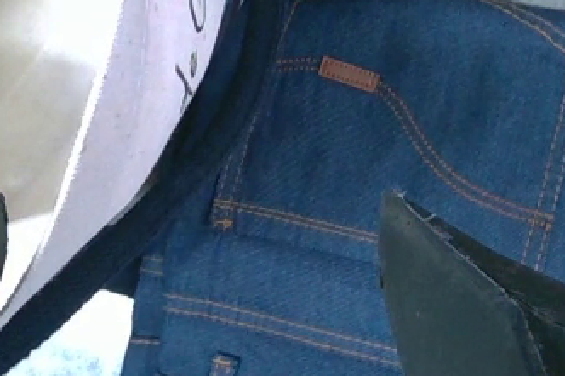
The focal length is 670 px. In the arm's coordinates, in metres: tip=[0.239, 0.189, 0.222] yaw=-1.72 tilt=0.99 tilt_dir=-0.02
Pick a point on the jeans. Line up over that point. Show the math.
Jeans: at (545, 130)
Spot straight below the gripper: (277, 204)
Offset right in the image ≈ 0.124 m
Offset up in the image ≈ 0.035 m
Image right, in the arm's axes = (cos(yaw), sin(yaw)) = (cos(-1.72), sin(-1.72)) = (-0.149, -0.989)
Image up, in the arm's axes = (-sin(yaw), cos(yaw)) = (0.989, -0.149)
Move = offset right * image right + offset up * image up = 0.124 * (-0.149, -0.989) + 0.035 * (0.989, -0.149) = (0.016, -0.128) m
Goal = tip + move = (0.239, 0.189) + (0.016, -0.128) = (0.255, 0.061) m
Distance to move = sqrt(0.016^2 + (-0.128)^2) = 0.129 m
Lined up to begin with (within 0.02 m)? 0.129 >= 0.02, so no
